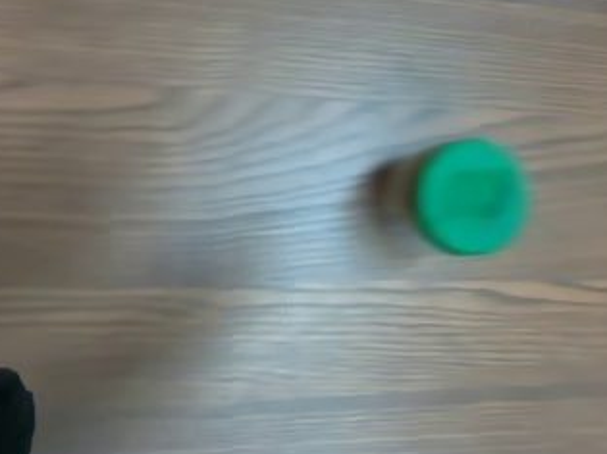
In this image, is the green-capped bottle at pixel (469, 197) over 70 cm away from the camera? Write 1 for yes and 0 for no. 0
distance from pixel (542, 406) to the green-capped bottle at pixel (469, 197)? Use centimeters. I'd say 19.0 cm.
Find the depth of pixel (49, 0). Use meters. Close to 0.383 m.
